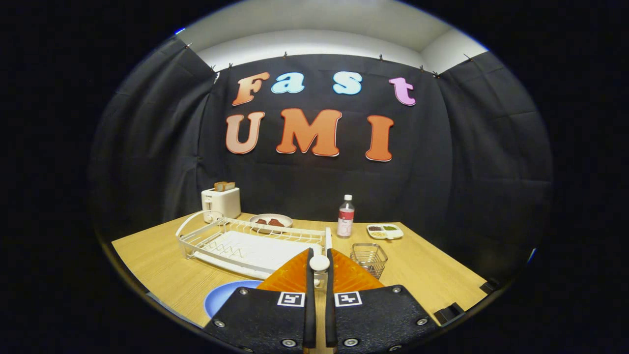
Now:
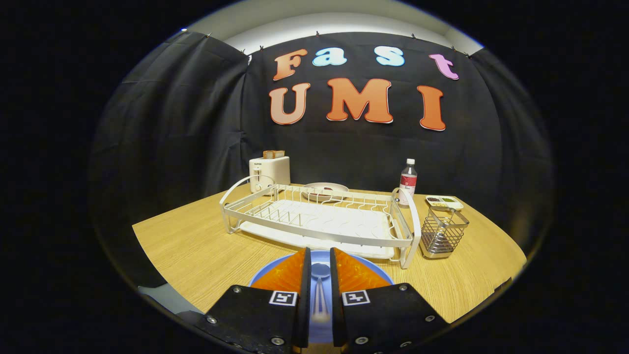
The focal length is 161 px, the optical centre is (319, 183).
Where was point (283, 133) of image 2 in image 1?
[236, 162]
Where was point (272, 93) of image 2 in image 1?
[230, 119]
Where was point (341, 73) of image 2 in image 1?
[296, 102]
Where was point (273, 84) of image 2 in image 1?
[231, 110]
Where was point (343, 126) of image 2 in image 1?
[291, 159]
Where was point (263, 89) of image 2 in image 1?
[222, 113]
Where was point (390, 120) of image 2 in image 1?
[336, 153]
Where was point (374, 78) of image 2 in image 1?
[326, 109]
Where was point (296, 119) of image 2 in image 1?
[248, 149]
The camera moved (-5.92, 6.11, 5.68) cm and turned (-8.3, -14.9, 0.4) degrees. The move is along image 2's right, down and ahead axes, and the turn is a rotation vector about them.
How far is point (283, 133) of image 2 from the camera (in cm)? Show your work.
In image 1: (236, 162)
Lens distortion: too large to triangulate
Depth by eye ≈ 92.7 cm
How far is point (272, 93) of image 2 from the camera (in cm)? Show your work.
In image 1: (230, 119)
Lens distortion: too large to triangulate
Depth by eye ≈ 88.1 cm
